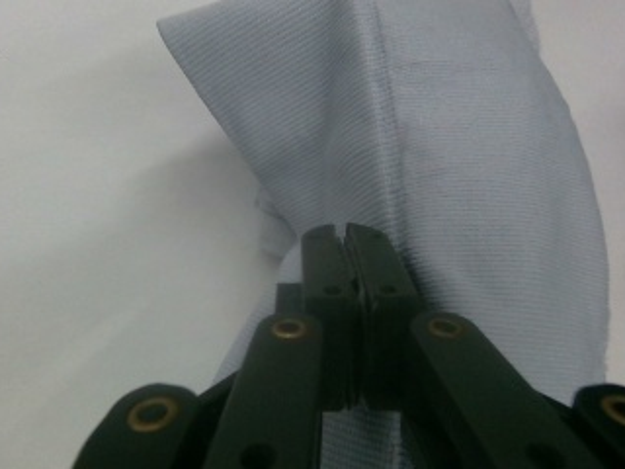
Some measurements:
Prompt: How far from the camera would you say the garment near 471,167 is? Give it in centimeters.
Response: 11.1 cm

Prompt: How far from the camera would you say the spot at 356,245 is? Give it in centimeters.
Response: 9.7 cm

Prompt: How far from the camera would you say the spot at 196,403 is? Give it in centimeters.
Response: 5.9 cm

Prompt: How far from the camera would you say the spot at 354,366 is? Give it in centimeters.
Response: 8.2 cm

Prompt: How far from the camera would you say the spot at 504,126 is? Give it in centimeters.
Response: 11.9 cm

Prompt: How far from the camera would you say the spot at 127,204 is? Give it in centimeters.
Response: 16.8 cm

